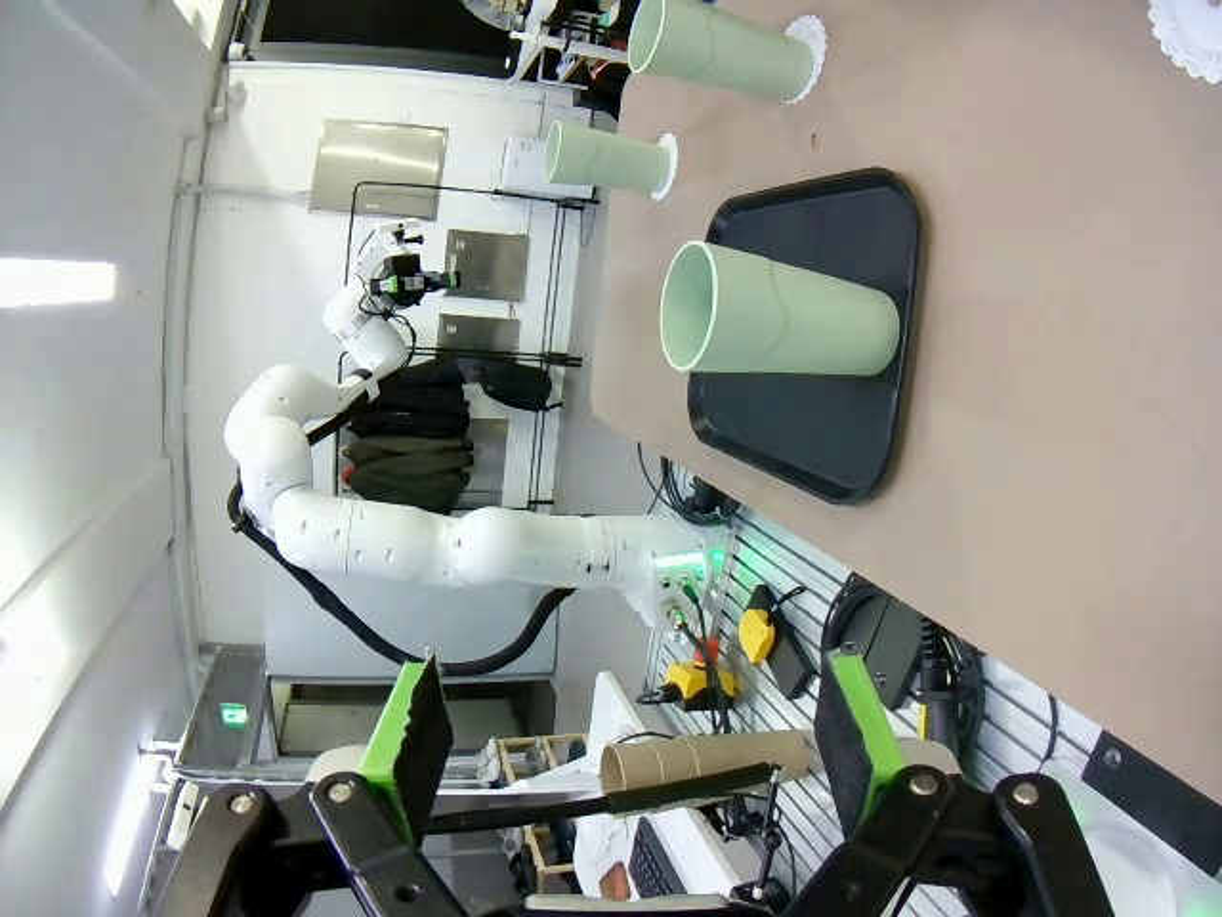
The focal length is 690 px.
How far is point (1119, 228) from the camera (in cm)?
28.7
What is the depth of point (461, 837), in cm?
315.5
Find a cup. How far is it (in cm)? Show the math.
Pixel: (783, 316)
Edge pixels: (778, 373), (780, 264)
Apparent span = √((780 − 778)² + (373 − 264)²) = 109 px
Real span ≈ 7.4 cm
Depth = focal length × real span ÷ apparent span = 690 × 7.4 ÷ 109 = 46.8 cm
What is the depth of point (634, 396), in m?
0.982
